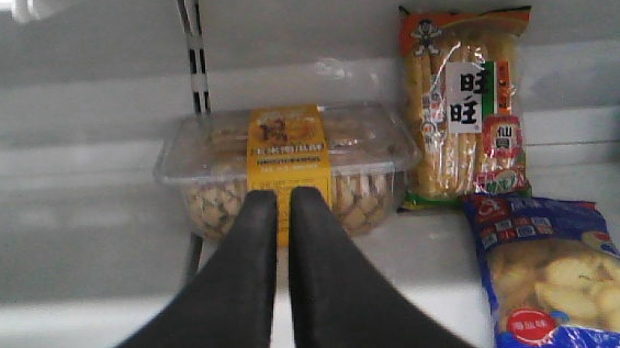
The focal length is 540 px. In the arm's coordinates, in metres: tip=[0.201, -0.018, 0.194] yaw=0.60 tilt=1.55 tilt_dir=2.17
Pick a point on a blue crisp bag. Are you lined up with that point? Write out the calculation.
Blue crisp bag: at (549, 277)
Spot straight below the gripper: (280, 229)
Offset right in the image: about 0.181 m
Offset up in the image: about 0.212 m (as if seen from straight overhead; perspective puts the point's pixel below the landing spot)
Image right, in the arm's axes = (cos(yaw), sin(yaw)) = (cos(0.60), sin(0.60)) = (0.825, 0.565)
Image up, in the arm's axes = (-sin(yaw), cos(yaw)) = (-0.565, 0.825)
Move = offset right * image right + offset up * image up = 0.181 * (0.825, 0.565) + 0.212 * (-0.565, 0.825) = (0.030, 0.277) m
New position = tip + move = (0.201, -0.018) + (0.030, 0.277) = (0.231, 0.259) m
Distance to move = sqrt(0.030^2 + 0.277^2) = 0.279 m
Lined up (within 0.02 m)? 0.279 >= 0.02, so no
